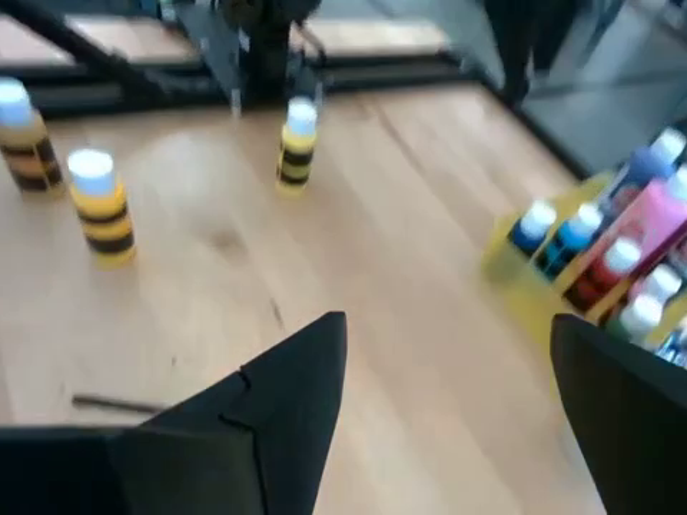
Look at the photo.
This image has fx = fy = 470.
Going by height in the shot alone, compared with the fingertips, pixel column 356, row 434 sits lower.
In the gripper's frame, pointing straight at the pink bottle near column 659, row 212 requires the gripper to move down.
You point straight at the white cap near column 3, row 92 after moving 0.312 metres left and 0.047 metres up.
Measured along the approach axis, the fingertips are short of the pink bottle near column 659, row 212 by 0.345 metres.
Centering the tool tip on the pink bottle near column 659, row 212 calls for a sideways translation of 0.233 metres right.
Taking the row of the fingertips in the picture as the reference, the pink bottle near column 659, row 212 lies above it.
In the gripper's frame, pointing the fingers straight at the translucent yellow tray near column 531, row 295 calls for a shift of 0.114 metres right and 0.154 metres down.
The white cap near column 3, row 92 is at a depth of 0.341 metres.
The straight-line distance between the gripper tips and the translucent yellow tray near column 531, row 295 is 0.390 metres.
